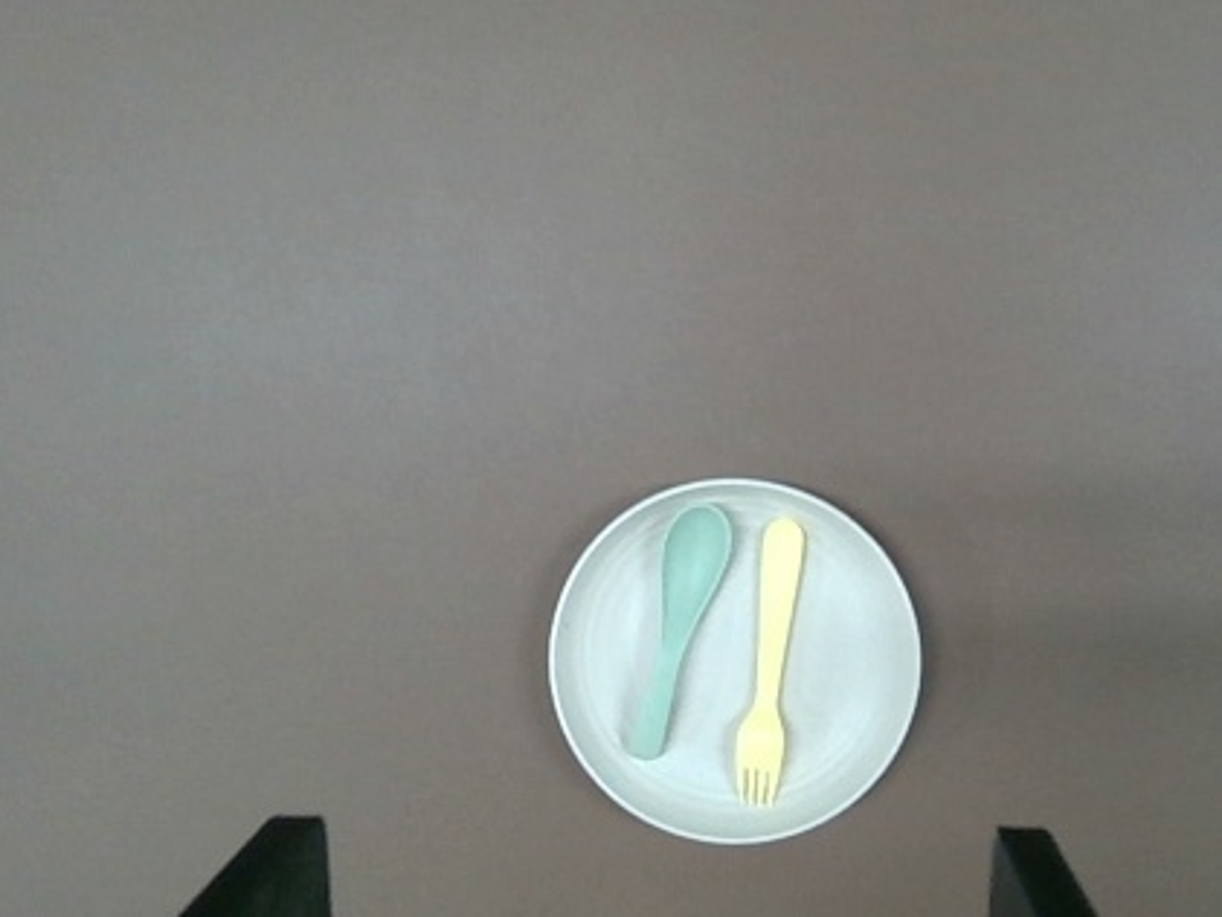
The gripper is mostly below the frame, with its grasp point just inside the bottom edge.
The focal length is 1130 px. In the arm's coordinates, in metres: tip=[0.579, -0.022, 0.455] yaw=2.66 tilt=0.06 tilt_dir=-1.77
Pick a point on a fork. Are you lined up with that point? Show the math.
Fork: at (785, 541)
Where the gripper would land: (729, 557)
Error right in the image: about 0.030 m
Error up in the image: about 0.008 m
Image right, in the arm's axes = (cos(yaw), sin(yaw)) = (cos(2.66), sin(2.66)) = (-0.886, 0.463)
Image up, in the arm's axes = (-sin(yaw), cos(yaw)) = (-0.463, -0.886)
Move = error right * image right + error up * image up = 0.030 * (-0.886, 0.463) + 0.008 * (-0.463, -0.886) = (-0.030, 0.007) m
New position = tip + move = (0.579, -0.022) + (-0.030, 0.007) = (0.549, -0.015) m
Length of the move = sqrt((-0.030)^2 + 0.007^2) = 0.031 m
Lined up (within 0.02 m)? 0.031 >= 0.02, so no
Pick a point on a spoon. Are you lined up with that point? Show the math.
Spoon: at (700, 538)
Where the gripper would land: (729, 557)
Error right in the image: about -0.016 m
Error up in the image: about 0.011 m
Image right, in the arm's axes = (cos(yaw), sin(yaw)) = (cos(2.66), sin(2.66)) = (-0.886, 0.463)
Image up, in the arm's axes = (-sin(yaw), cos(yaw)) = (-0.463, -0.886)
Move = error right * image right + error up * image up = -0.016 * (-0.886, 0.463) + 0.011 * (-0.463, -0.886) = (0.009, -0.017) m
New position = tip + move = (0.579, -0.022) + (0.009, -0.017) = (0.588, -0.039) m
Length of the move = sqrt(0.009^2 + (-0.017)^2) = 0.019 m
Lined up (within 0.02 m)? 0.019 < 0.02, so yes
